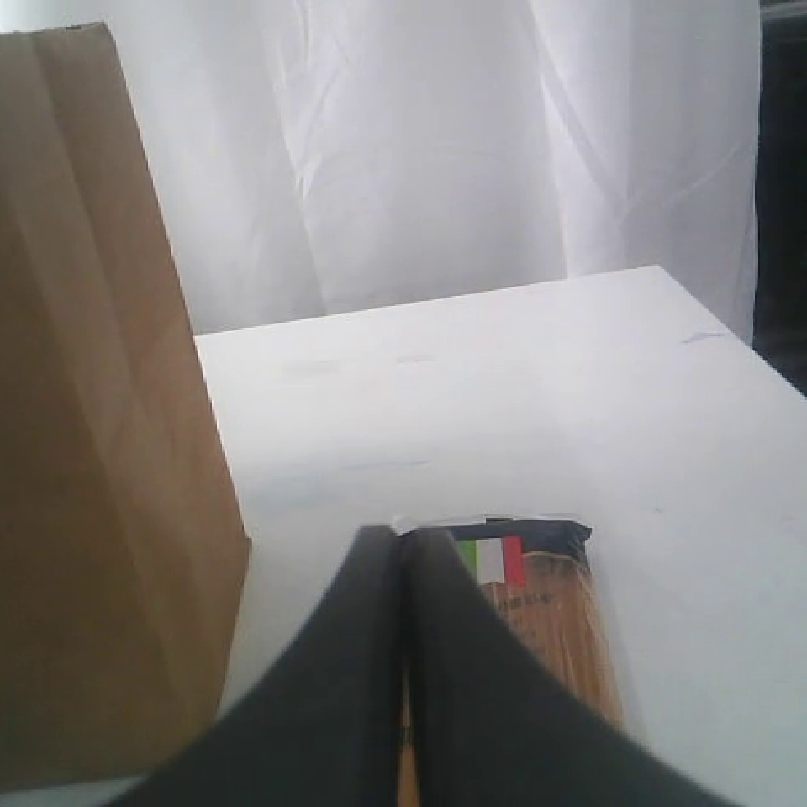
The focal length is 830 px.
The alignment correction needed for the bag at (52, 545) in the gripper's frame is 4.2 inches to the left and 2.8 inches down.
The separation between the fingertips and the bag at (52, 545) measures 7.2 inches.
